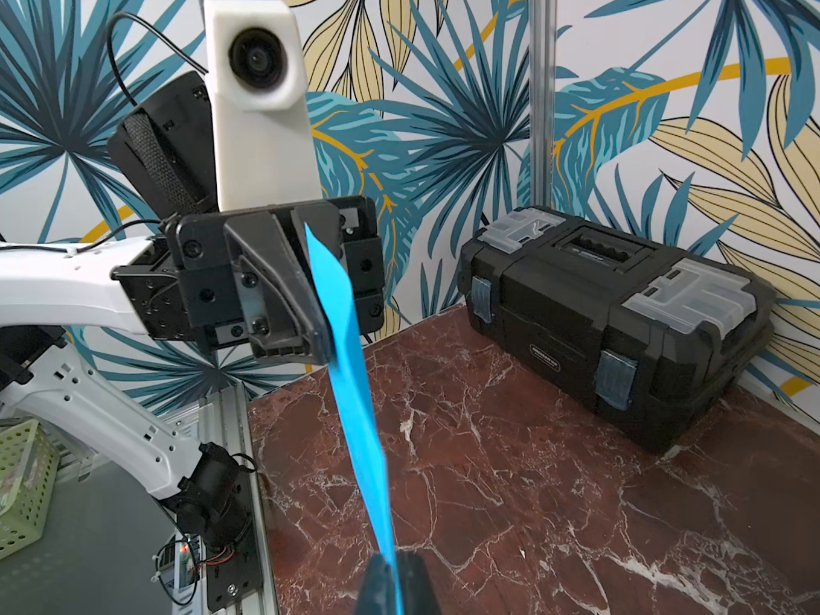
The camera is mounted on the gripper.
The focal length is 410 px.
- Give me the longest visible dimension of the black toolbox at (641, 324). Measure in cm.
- The longest visible dimension of the black toolbox at (641, 324) is 40.7 cm.
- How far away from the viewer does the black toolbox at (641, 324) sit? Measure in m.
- The black toolbox at (641, 324) has a depth from the camera of 0.483 m.
